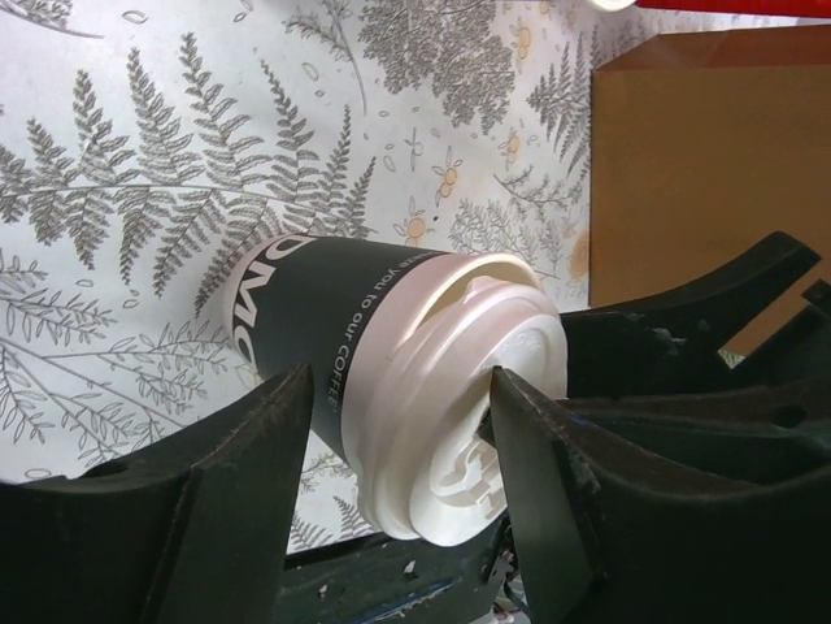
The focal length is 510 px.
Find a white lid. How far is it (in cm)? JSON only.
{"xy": [431, 480], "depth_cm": 14.5}
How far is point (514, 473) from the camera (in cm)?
11.6
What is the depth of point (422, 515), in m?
0.15
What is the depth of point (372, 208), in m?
0.25
